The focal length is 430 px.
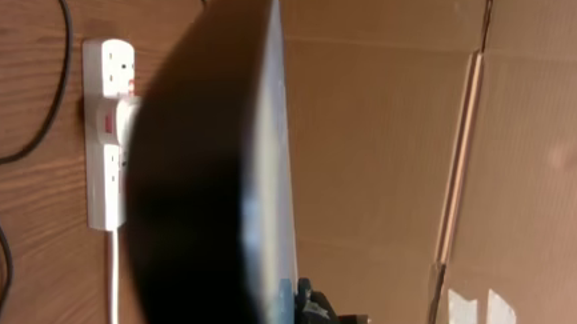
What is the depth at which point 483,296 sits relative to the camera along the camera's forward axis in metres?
0.797

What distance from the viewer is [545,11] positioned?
0.687 m

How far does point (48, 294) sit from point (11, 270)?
2.63 inches

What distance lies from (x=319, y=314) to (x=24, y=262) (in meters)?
0.400

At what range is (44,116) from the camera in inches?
15.26

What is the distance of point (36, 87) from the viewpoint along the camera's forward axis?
1.230ft

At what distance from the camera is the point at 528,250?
763mm

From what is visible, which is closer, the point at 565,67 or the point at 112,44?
the point at 112,44

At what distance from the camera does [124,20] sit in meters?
0.486

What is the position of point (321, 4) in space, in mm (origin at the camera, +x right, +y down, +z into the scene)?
(58, -279, 763)

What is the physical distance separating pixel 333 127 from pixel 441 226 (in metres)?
0.264

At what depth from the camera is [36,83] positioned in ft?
1.228

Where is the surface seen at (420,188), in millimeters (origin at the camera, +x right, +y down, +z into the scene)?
(237, 48, 785)

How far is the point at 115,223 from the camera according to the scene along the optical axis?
0.476 meters

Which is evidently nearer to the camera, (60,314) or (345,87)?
(60,314)

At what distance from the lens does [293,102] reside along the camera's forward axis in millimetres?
805

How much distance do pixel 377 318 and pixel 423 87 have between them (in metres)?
0.449

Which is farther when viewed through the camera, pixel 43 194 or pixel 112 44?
pixel 112 44

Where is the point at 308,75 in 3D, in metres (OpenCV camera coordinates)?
(0.036, -0.158, 0.791)

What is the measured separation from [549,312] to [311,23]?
2.188ft

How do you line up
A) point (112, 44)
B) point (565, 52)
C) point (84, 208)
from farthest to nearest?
point (565, 52), point (84, 208), point (112, 44)

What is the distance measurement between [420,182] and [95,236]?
546 millimetres

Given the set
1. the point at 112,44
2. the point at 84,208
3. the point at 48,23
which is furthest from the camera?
the point at 84,208
